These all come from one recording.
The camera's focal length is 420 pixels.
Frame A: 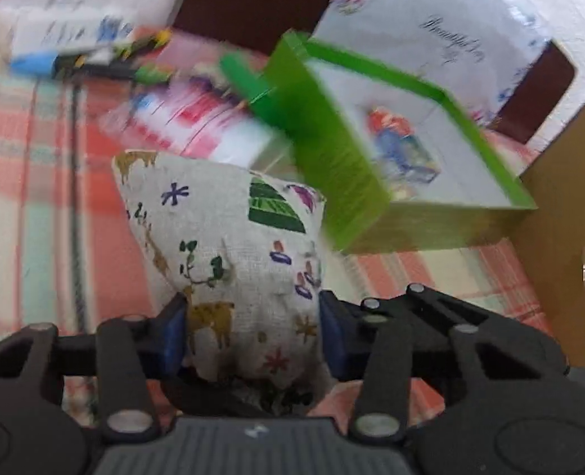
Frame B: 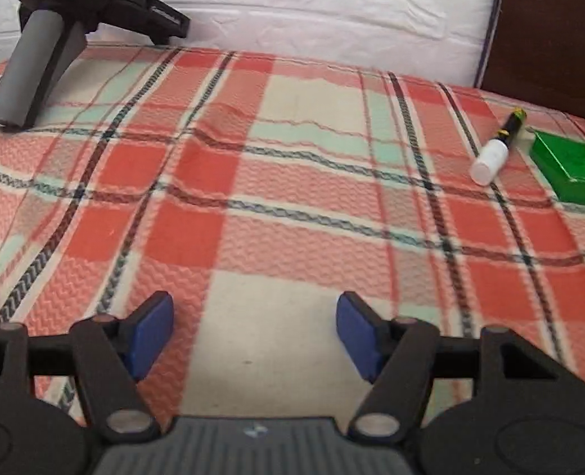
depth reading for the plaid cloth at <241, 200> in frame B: 20.5 cm
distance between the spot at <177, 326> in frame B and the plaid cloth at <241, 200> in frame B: 7.6 cm
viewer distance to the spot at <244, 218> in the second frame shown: 19.6 cm
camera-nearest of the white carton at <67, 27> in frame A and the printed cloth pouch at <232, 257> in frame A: the printed cloth pouch
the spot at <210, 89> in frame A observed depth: 32.0 cm
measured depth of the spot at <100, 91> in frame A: 29.5 cm
